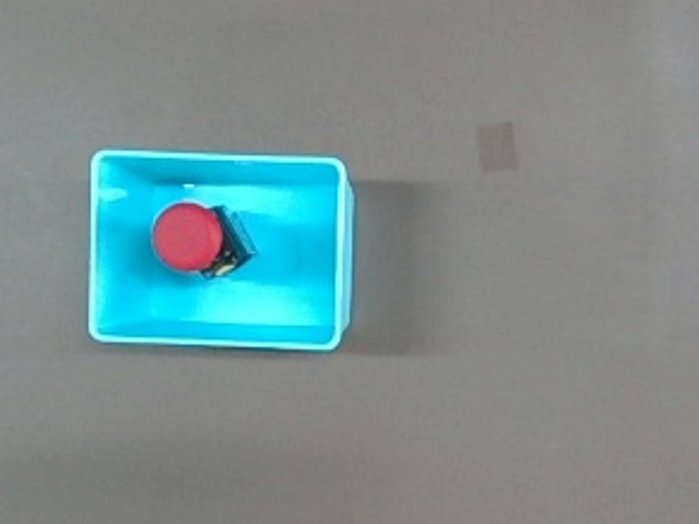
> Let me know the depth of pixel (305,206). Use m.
0.609 m.
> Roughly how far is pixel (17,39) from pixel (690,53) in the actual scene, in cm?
42.9 cm.
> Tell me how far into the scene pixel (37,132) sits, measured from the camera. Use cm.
64.1 cm.
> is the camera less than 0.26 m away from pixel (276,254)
No.
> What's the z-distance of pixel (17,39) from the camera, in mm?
644 mm.
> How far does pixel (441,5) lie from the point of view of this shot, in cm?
59.8 cm.
